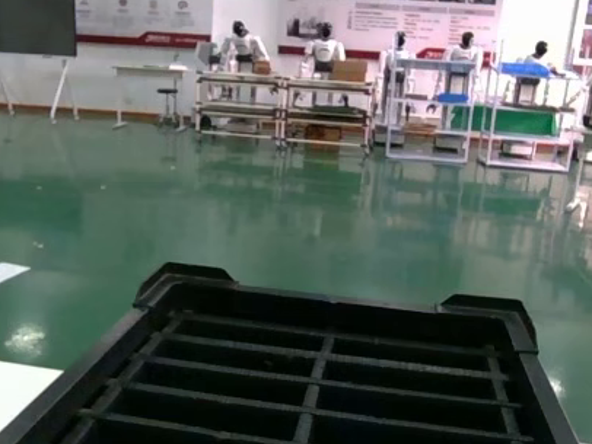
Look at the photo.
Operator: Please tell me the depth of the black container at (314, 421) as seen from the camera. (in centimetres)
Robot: 39.6 cm
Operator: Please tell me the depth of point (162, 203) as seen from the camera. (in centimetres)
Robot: 401.3 cm
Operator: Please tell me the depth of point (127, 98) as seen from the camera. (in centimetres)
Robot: 673.5 cm
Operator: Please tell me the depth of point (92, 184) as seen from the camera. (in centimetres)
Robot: 436.2 cm
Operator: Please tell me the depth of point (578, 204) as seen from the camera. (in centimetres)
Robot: 457.7 cm
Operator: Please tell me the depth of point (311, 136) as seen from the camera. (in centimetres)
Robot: 610.9 cm
